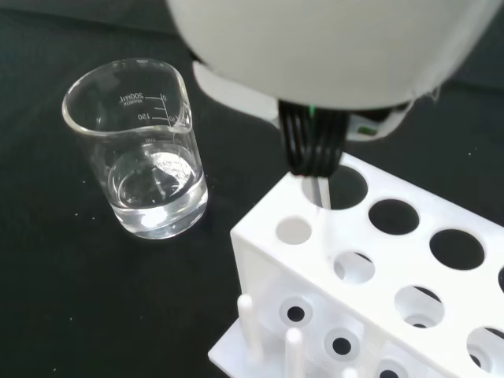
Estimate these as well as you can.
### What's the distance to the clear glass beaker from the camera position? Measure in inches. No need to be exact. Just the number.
12

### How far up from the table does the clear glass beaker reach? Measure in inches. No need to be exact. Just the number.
4

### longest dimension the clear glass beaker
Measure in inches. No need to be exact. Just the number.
4

